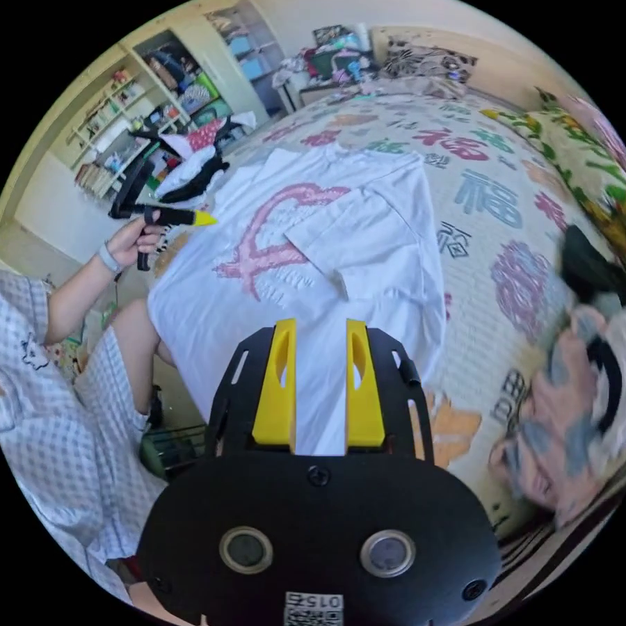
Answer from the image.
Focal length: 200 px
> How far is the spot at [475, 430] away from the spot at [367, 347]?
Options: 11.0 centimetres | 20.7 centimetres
20.7 centimetres
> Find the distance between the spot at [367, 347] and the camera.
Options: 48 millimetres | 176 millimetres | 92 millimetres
92 millimetres
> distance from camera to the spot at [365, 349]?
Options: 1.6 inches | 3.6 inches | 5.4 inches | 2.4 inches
3.6 inches
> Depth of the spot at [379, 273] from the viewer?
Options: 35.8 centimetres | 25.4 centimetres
25.4 centimetres
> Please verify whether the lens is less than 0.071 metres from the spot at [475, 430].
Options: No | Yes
No
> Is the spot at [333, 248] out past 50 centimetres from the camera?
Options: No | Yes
No
